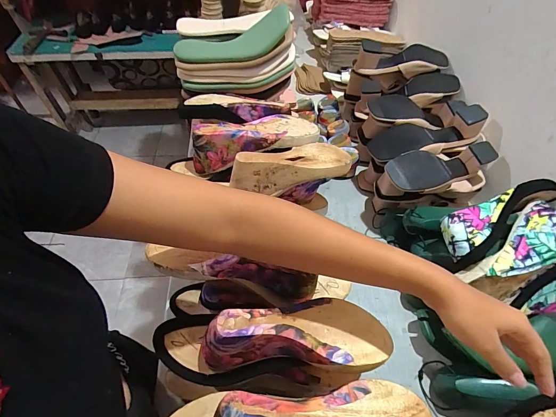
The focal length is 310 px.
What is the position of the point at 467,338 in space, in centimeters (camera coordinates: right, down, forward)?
(17.6, 12.1, 28.8)

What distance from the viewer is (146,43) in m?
1.619

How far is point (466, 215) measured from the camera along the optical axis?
0.503 meters

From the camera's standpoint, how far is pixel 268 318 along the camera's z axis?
1.173 feet

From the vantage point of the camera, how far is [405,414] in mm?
304

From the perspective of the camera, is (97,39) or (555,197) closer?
(555,197)

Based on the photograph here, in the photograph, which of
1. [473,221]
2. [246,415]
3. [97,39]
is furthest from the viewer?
[97,39]

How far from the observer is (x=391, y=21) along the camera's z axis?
3.768ft

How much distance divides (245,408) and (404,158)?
1.740ft

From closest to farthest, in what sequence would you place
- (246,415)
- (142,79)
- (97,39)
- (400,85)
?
1. (246,415)
2. (400,85)
3. (97,39)
4. (142,79)

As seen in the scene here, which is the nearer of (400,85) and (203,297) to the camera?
(203,297)

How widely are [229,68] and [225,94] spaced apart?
0.169 ft

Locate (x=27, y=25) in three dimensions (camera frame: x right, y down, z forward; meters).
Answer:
(-1.345, -0.982, 1.664)

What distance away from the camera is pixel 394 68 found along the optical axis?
0.796 m

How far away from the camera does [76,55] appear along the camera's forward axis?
1540mm

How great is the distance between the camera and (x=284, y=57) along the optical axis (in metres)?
0.615

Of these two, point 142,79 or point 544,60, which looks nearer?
point 544,60

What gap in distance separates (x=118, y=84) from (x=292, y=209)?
2.382 metres

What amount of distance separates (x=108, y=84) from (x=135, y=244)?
52.99 inches

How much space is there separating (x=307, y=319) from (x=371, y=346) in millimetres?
77

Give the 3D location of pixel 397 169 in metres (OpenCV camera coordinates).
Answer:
(0.240, -0.078, 0.624)

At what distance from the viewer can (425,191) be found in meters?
0.601

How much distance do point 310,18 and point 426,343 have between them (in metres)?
1.363
